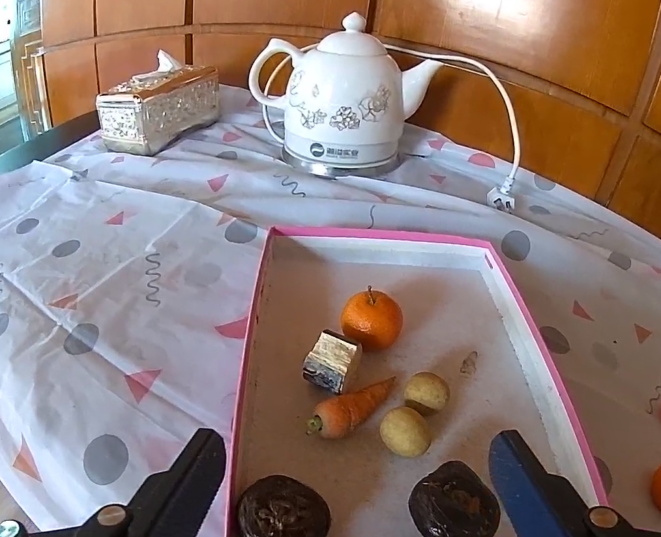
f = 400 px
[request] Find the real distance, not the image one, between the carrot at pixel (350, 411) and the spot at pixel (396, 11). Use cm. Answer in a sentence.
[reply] The straight-line distance between the carrot at pixel (350, 411) and the spot at pixel (396, 11) is 53.5cm.
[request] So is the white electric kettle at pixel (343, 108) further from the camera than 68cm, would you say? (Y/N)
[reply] N.
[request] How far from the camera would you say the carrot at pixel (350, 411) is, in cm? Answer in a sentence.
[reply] The range from the camera to the carrot at pixel (350, 411) is 20.1cm.
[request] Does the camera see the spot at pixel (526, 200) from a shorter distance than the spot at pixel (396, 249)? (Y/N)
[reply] N.
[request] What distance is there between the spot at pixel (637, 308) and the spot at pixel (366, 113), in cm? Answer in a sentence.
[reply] The distance from the spot at pixel (637, 308) to the spot at pixel (366, 113) is 36.9cm.
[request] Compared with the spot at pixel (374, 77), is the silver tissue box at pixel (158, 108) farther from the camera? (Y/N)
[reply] Y.
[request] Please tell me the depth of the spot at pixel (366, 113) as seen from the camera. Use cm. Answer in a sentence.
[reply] The distance from the camera to the spot at pixel (366, 113) is 43.0cm.
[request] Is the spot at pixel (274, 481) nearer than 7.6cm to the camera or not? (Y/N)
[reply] N.
